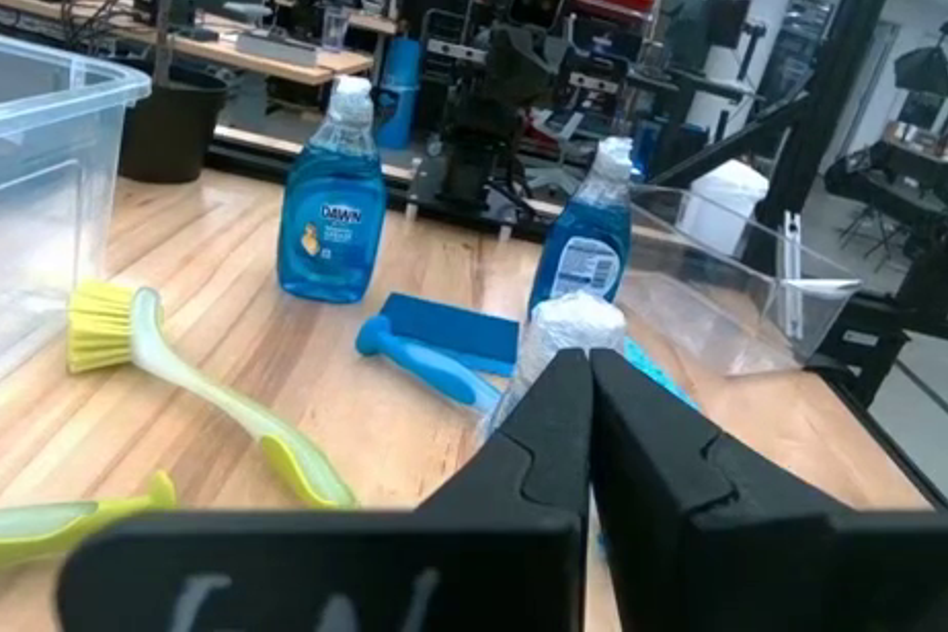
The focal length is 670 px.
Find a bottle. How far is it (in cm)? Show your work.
Pixel: (331, 222)
Edges: (321, 298), (352, 77)
Apparent size = √((352 − 321)² + (298 − 77)²) = 223 px
Real size ≈ 16.6 cm
Depth = focal length × real size ÷ apparent size = 670 × 16.6 ÷ 223 = 49.9 cm
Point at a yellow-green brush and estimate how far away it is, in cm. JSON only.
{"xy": [117, 337], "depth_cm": 36.1}
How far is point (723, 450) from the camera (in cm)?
7.0
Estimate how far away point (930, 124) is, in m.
5.013
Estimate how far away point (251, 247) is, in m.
0.565
